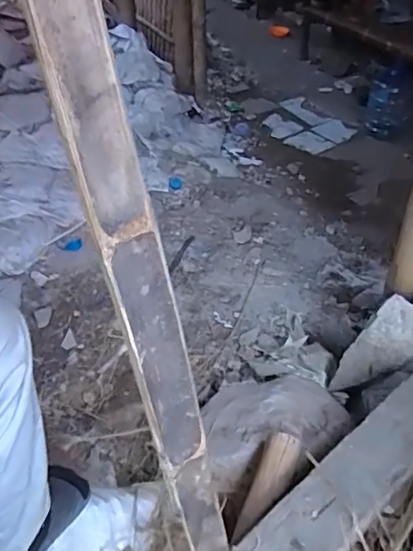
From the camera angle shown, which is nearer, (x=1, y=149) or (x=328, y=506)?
(x=328, y=506)

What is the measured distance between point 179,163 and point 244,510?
1841 mm

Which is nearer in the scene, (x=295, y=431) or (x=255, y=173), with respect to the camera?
(x=295, y=431)

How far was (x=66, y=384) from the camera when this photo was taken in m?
1.50

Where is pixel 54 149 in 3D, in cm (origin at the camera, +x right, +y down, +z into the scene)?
(-69.7, -57.7, 238.3)

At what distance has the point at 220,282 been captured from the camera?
189.5 cm

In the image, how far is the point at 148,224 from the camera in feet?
1.46

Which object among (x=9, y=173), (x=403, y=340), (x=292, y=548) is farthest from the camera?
(x=9, y=173)

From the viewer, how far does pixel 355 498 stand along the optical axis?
3.150 feet

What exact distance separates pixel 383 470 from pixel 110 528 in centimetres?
49.8

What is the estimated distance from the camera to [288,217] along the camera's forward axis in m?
2.41

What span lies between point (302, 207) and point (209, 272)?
2.659ft

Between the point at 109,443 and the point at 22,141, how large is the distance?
1654 mm

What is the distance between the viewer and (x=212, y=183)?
2417 mm

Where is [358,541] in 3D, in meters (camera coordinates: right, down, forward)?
(0.249, 0.432, 0.928)

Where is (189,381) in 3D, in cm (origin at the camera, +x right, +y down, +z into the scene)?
(-1.8, 10.6, 55.5)

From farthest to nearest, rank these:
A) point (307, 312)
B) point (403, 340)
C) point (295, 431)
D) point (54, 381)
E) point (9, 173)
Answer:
1. point (9, 173)
2. point (307, 312)
3. point (54, 381)
4. point (403, 340)
5. point (295, 431)

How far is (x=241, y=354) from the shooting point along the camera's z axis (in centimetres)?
155.6

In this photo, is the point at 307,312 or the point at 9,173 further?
the point at 9,173

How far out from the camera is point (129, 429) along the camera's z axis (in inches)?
53.17

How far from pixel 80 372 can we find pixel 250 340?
0.51 m

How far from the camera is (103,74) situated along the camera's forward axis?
1.238ft

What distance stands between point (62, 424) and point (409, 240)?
100.7 centimetres
